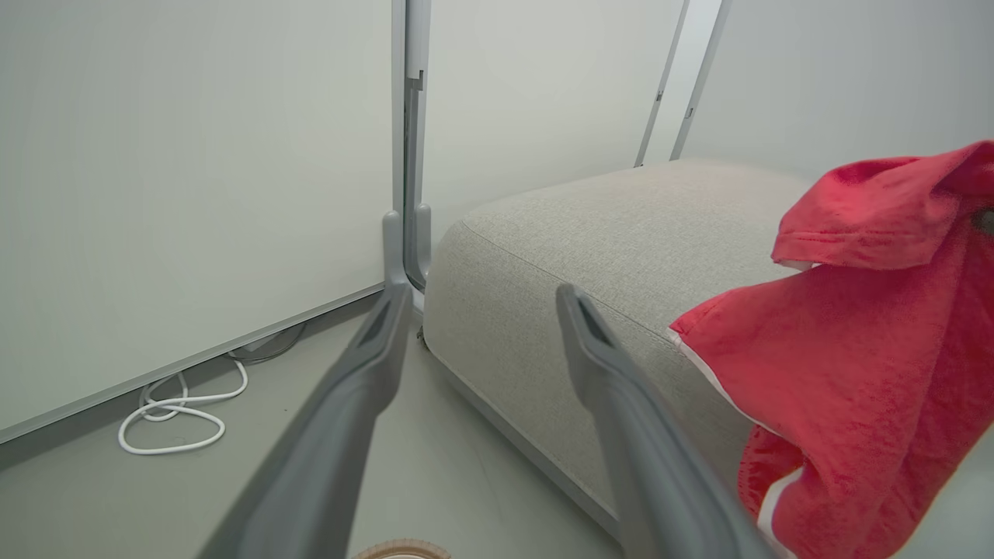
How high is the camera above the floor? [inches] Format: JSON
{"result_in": 21.7}

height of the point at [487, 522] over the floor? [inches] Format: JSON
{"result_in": 0.0}

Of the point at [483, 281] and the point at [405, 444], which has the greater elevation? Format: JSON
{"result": "point at [483, 281]"}

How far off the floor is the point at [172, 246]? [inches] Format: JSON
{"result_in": 10.6}

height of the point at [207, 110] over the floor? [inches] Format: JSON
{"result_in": 17.5}

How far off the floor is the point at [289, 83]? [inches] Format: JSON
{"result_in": 18.8}

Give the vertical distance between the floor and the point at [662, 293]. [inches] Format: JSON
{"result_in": 14.0}

